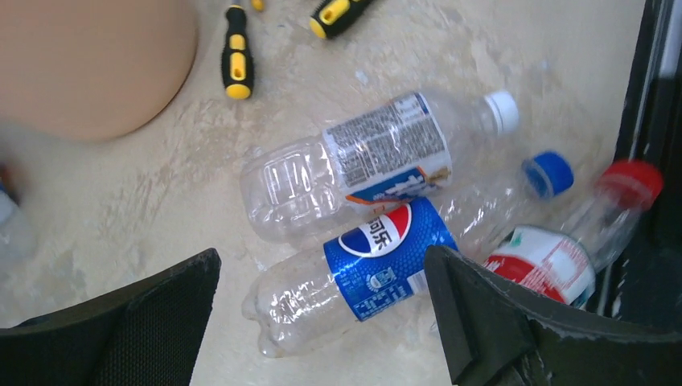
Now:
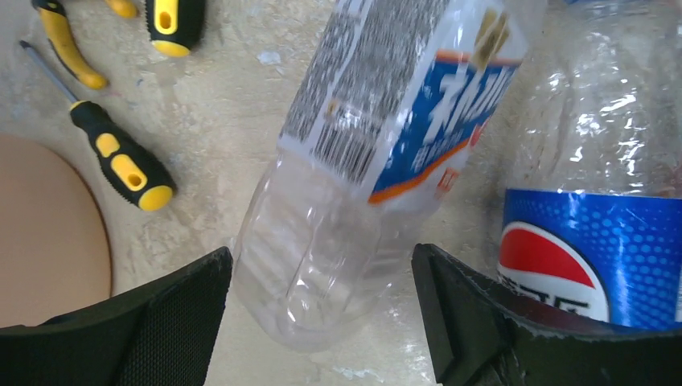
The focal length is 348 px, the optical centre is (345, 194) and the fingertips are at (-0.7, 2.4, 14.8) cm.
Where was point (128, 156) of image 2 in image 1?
[245, 58]
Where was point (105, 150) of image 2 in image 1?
[233, 44]
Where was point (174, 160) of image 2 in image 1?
[263, 81]
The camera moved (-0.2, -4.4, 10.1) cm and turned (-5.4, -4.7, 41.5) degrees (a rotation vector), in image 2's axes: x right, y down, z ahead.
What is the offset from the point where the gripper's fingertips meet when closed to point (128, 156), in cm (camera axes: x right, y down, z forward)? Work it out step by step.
Match in image 1: (245, 58)
Lens distortion: small
Corrected for the turn = (245, 58) rotated by (5.4, 4.7, -41.5) degrees = (195, 119)
Shift in x = 195 - 128 = 67 px
Pixels from centre = 195 - 345 = -150 px
Depth = (focal length · move right - pixels from centre · move ahead) / shift = (348 · (-0.2) - (-150) · 10.1) / 67 = (-69.6 - (-1515)) / 67 = 1445.4 / 67 = 21.6 cm
Right of the camera = (x - centre x) · depth / focal length = (128 - 345) · 21.6 / 348 = -13.5 cm
Down from the camera = (y - centre y) · depth / focal length = (156 - 194) · 21.6 / 348 = -2.4 cm
From the fingertips = (right, down, depth) - fingertips = (-13.5, -2.4, 21.6) - (-0.7, 2.4, 14.8) = (-12.8, -4.8, 6.8) cm
Is that point where the fingertips would close? no
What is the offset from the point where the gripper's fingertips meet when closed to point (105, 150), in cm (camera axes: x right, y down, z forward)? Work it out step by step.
Match in image 1: (233, 44)
Lens distortion: small
Corrected for the turn = (233, 44) rotated by (5.4, 4.7, -41.5) degrees = (177, 116)
Shift in x = 177 - 105 = 72 px
Pixels from centre = 177 - 345 = -168 px
Depth = (focal length · move right - pixels from centre · move ahead) / shift = (348 · (-0.2) - (-168) · 10.1) / 72 = (-69.6 - (-1696.8)) / 72 = 1627.2 / 72 = 22.6 cm
Right of the camera ≈ -15.8 cm
Down from the camera ≈ -2.9 cm
From the fingertips = (right, down, depth) - fingertips = (-15.8, -2.9, 22.6) - (-0.7, 2.4, 14.8) = (-15.1, -5.3, 7.8) cm
Is that point where the fingertips would close? no
